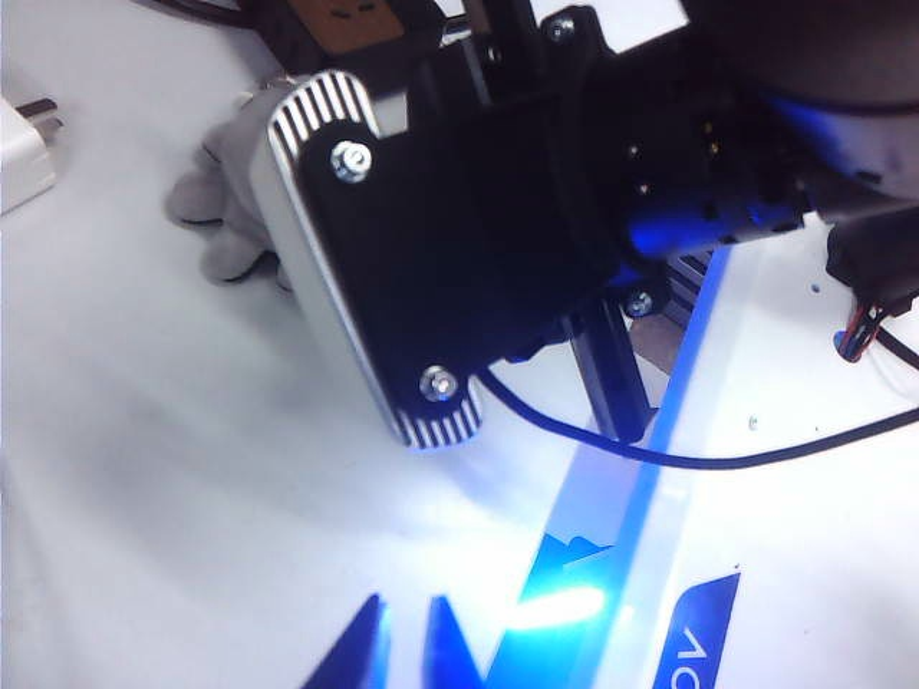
To point right at the white plug-in charger block at (26, 171), I need to shift 149 millimeters left and 22 millimeters up.
The forward offset of the white plug-in charger block at (26, 171) from the gripper's fingertips along the gripper's pointing direction is 165 millimeters.
